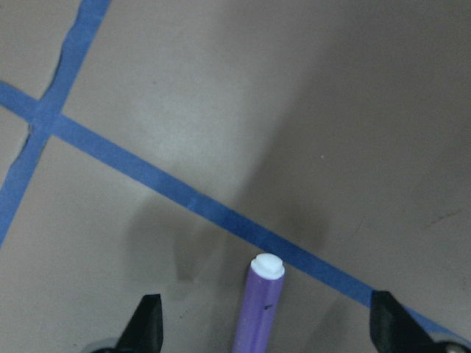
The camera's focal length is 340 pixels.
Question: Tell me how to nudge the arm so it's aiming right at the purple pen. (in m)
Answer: left 0.003m, down 0.002m

